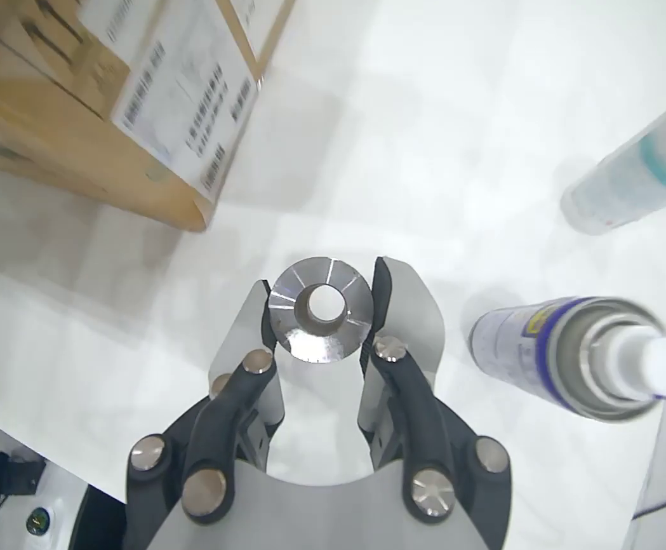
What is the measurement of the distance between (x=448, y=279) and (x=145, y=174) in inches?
7.67

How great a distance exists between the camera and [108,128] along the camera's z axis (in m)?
0.135

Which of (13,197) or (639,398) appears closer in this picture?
(639,398)

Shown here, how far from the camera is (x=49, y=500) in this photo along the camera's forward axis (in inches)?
20.59

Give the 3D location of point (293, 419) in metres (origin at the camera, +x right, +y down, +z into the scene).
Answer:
(-0.028, 0.100, 0.213)

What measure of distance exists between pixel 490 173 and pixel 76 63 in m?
0.236

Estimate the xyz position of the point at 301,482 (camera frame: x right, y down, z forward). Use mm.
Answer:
(-22, 140, 207)

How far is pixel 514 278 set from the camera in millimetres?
203

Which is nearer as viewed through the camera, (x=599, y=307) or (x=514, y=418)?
(x=599, y=307)

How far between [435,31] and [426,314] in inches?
10.21

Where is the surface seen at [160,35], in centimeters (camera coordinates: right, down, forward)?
(-8.5, -11.7, 14.2)

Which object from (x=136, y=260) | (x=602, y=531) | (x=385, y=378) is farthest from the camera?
(x=136, y=260)

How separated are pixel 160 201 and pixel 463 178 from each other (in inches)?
7.96

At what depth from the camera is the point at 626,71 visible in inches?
8.23

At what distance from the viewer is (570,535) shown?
17.9 cm

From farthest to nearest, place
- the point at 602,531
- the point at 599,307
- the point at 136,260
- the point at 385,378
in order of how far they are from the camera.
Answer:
the point at 136,260 > the point at 602,531 > the point at 599,307 > the point at 385,378

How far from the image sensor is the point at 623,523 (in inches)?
6.91

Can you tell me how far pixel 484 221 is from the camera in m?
0.211

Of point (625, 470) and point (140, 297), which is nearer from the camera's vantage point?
point (625, 470)

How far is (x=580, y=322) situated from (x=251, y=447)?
11.3cm

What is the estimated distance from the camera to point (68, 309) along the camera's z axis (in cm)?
24.9

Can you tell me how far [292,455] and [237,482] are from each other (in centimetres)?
16.6

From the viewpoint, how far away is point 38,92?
4.08 inches
